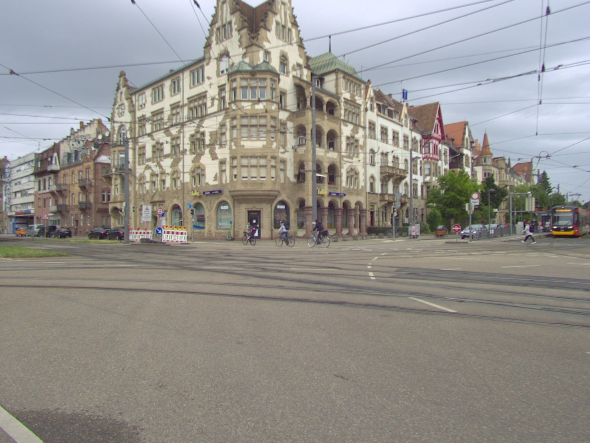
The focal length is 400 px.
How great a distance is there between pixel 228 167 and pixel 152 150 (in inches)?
586

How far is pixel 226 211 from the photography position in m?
39.1

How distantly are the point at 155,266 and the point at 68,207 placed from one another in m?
60.3

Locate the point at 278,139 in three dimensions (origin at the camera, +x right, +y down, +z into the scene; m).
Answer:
(-1.63, -7.68, 38.46)

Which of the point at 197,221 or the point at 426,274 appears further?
the point at 197,221

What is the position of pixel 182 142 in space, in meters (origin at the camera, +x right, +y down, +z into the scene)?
(-12.42, -8.52, 43.57)

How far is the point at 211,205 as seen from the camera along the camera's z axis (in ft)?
132

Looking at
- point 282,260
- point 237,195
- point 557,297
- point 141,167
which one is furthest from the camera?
point 141,167

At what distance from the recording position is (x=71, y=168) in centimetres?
6477

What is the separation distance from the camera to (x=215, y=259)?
18072mm

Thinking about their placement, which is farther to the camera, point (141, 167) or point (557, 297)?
point (141, 167)

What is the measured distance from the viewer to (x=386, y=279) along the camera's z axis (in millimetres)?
11166

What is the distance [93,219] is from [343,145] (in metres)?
39.4

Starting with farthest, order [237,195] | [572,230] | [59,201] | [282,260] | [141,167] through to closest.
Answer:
[59,201], [141,167], [572,230], [237,195], [282,260]

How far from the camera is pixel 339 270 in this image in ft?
44.3

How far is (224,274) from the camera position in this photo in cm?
1231

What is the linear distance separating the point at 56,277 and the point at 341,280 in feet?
27.3

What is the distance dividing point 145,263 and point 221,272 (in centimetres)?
541

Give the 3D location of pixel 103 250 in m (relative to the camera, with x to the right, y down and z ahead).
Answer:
(-13.00, 1.89, 26.60)

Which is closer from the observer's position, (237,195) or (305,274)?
(305,274)

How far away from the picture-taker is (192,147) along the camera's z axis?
42.8 meters

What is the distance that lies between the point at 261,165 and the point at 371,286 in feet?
92.0

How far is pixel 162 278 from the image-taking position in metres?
11.3
